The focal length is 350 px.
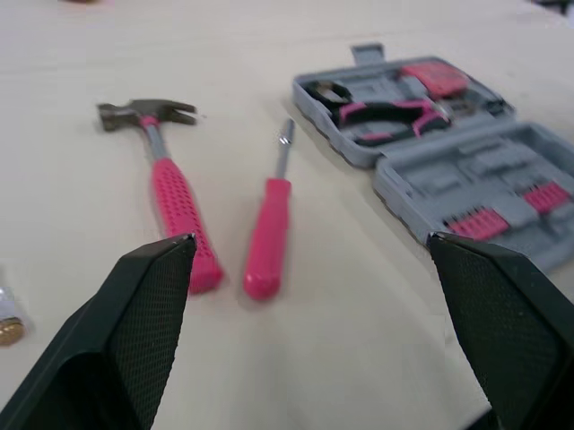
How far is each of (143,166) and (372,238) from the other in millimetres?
157

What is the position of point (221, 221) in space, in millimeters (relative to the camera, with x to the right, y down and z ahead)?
(-38, 4, 212)

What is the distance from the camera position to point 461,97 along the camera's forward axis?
0.34 metres

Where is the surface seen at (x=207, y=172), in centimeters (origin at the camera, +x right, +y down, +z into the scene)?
(-5.2, -2.9, 23.9)

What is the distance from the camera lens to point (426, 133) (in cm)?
28.7

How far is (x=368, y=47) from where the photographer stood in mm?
383

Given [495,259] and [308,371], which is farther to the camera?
[308,371]

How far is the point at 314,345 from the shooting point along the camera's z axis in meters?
0.17

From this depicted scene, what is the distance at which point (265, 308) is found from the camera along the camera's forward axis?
0.18 m

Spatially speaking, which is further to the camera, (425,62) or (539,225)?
(425,62)

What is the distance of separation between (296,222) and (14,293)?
150 mm

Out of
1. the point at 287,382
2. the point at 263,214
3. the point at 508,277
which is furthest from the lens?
the point at 263,214

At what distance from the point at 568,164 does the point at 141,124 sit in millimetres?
343

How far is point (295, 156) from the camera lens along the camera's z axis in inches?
10.25

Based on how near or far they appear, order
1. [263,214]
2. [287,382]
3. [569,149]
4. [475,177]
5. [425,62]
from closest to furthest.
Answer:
[287,382] → [263,214] → [475,177] → [569,149] → [425,62]

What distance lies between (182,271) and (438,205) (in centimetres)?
19.0

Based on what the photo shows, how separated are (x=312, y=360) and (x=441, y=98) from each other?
0.927 feet

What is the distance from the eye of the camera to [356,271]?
0.20 meters

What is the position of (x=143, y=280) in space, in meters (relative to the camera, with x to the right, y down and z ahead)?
(-0.028, 0.013, 0.068)

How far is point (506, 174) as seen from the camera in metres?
0.27

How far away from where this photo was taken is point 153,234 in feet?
0.65

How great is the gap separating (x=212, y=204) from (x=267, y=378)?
0.354 feet
